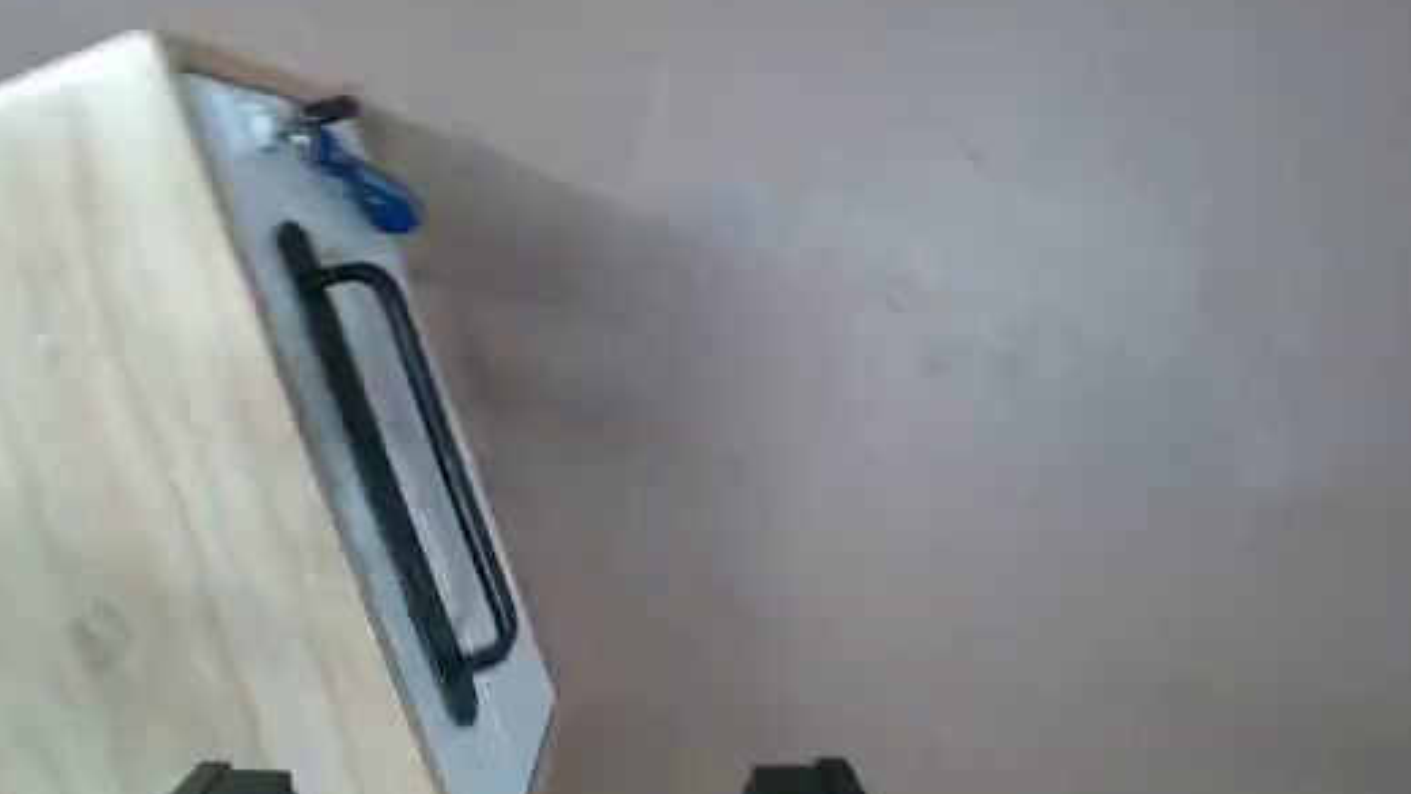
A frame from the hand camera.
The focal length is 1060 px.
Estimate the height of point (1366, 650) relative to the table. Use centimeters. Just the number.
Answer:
0.0
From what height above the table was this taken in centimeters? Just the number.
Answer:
53.7
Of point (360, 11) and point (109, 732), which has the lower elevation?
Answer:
point (360, 11)
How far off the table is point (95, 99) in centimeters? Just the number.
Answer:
20.6
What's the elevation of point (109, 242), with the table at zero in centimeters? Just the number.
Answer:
20.7
